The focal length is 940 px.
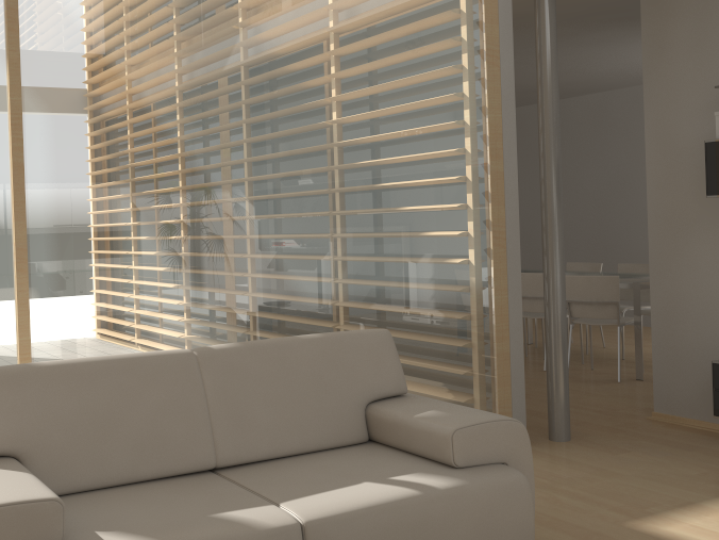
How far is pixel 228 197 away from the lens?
4.36 metres

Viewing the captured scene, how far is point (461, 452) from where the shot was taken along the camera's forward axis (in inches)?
130

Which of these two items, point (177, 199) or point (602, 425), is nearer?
point (177, 199)

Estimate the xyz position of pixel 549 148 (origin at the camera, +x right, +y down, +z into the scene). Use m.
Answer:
(1.07, -0.69, 5.40)

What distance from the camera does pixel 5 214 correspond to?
3830 mm

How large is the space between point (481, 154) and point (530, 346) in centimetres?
461

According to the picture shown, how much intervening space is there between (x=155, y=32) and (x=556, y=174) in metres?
2.45

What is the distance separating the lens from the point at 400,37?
4872mm

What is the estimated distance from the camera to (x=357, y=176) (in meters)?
4.75

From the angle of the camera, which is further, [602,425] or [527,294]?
[527,294]

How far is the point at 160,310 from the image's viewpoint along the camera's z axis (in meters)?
4.19

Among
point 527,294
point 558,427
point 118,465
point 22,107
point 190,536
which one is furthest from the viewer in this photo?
point 527,294

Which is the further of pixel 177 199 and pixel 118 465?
pixel 177 199

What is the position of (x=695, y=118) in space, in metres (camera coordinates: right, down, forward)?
(1.96, -0.89, 5.65)

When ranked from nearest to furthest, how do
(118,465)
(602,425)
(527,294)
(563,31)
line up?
1. (118,465)
2. (602,425)
3. (563,31)
4. (527,294)

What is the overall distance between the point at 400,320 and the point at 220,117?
4.64ft

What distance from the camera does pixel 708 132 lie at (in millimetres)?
5582

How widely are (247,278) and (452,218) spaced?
4.13 feet

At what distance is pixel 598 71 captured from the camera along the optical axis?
9.56 m

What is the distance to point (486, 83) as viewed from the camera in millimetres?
5195

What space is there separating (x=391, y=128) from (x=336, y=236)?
0.65 meters

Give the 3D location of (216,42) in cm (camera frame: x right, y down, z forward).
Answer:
(-66, -106, 430)

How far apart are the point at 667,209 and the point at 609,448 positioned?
1.54 m
